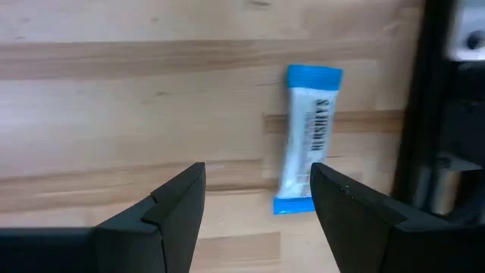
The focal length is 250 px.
Input: you're the gripper. is the black frame rail at (435, 114) less than 14 cm from your fingertips? Write 1 for yes and 0 for no.
Output: 1
Input: How far laterally do the gripper fingers have to travel to be aligned with the blue-and-white wrapped candy bar at (308, 140)? Roughly is fine.
Output: 3 cm right
Input: I need the approach-axis distance from the fingertips to the blue-and-white wrapped candy bar at (308, 140). Roughly is fine.
Output: 4 cm
